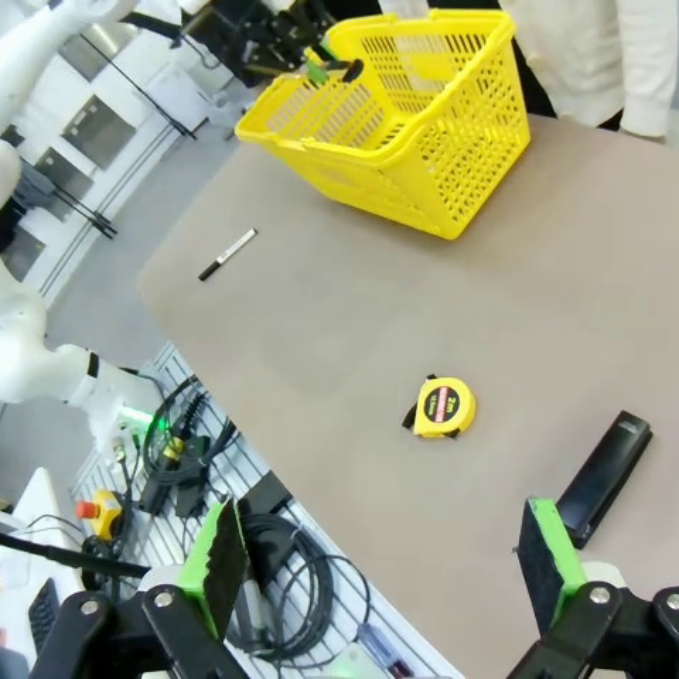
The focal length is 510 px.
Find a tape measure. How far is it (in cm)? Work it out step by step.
Pixel: (442, 406)
Edges: (429, 437), (459, 380)
Apparent size = √((459 − 429)² + (437 − 380)²) = 64 px
Real size ≈ 6.5 cm
Distance from the camera = focal length × real size ÷ apparent size = 510 × 6.5 ÷ 64 = 51.8 cm
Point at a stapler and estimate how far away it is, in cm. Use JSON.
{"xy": [606, 477], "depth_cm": 36.9}
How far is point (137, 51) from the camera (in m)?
3.500
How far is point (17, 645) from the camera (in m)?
0.866
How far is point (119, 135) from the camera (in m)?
3.790
